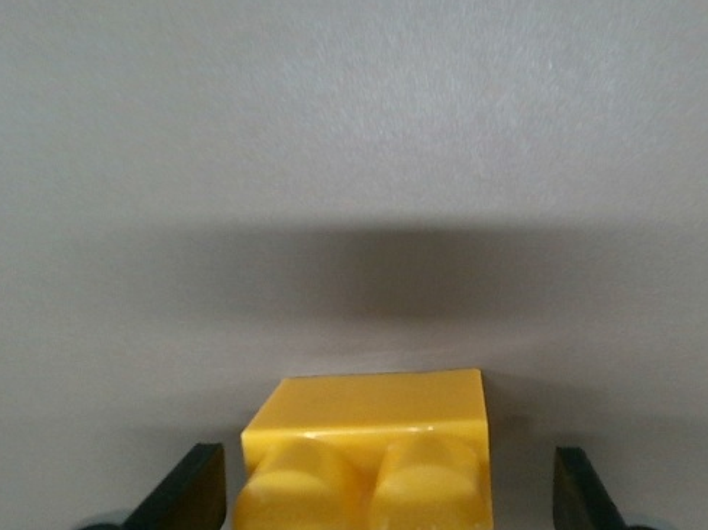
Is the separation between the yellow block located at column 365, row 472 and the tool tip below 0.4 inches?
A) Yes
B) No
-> B) No
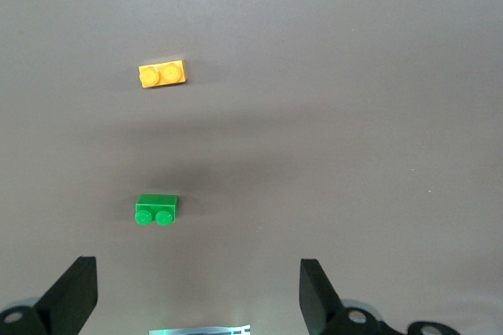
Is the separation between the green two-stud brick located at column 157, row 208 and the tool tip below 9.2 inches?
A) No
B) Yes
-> A) No
